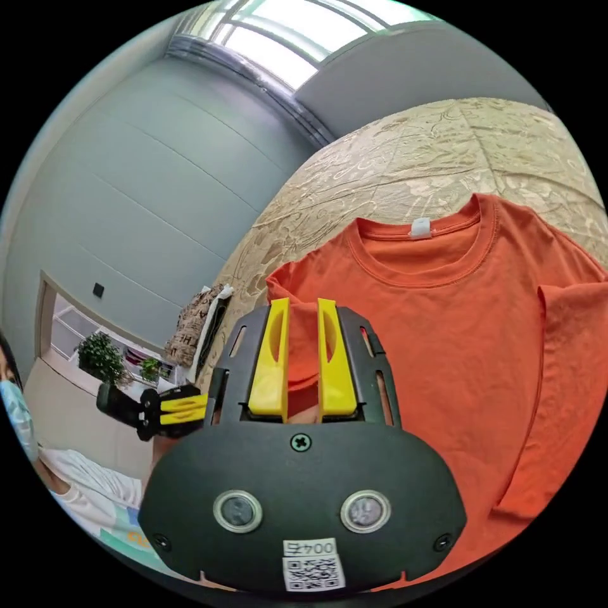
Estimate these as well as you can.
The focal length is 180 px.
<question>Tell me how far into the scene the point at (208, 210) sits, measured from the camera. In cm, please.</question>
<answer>143.9 cm.</answer>
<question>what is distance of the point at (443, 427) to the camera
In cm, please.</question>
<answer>12.3 cm.</answer>
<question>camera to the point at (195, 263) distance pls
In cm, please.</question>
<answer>151.8 cm.</answer>
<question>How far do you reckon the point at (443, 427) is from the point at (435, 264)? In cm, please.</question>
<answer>21.0 cm.</answer>
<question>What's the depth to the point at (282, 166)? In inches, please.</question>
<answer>67.4 in.</answer>
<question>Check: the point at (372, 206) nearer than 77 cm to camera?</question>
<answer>Yes.</answer>
